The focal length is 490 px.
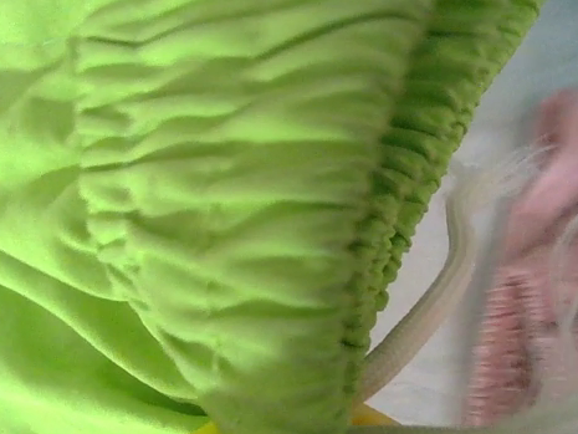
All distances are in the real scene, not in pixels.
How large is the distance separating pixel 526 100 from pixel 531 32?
0.03 m

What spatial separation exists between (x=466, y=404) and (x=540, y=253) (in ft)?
0.26

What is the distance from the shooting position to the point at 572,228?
200mm

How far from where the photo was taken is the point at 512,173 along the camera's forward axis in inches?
8.52

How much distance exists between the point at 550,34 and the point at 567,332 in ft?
0.43

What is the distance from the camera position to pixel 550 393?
0.19 meters

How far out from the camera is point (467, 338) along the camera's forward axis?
0.22 meters

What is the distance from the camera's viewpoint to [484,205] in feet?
0.72

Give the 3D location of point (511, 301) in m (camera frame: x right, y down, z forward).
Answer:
(0.093, 0.036, 0.201)

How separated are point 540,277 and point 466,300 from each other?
34 mm

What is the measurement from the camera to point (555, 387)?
0.632 feet

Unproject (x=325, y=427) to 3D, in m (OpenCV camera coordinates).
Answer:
(0.005, 0.028, 0.064)

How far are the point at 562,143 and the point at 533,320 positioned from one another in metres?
0.07

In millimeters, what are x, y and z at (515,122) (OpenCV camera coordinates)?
(101, -42, 219)

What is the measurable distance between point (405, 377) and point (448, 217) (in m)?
0.08

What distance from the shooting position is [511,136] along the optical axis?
0.719ft

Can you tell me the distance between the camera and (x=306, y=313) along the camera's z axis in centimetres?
6.5

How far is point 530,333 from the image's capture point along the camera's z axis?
19.9 cm
